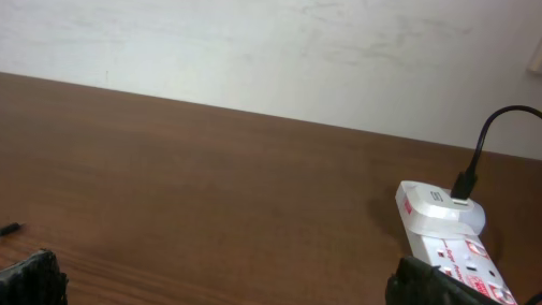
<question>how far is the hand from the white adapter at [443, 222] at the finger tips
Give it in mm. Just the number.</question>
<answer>310</answer>
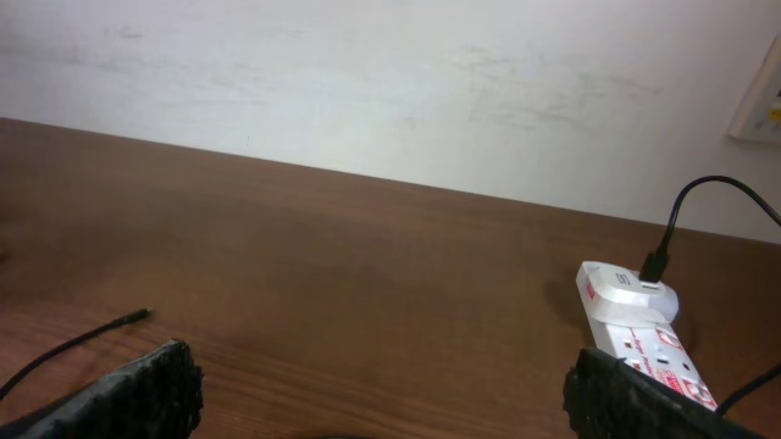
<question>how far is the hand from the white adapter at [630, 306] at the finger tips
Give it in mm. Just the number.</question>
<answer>309</answer>
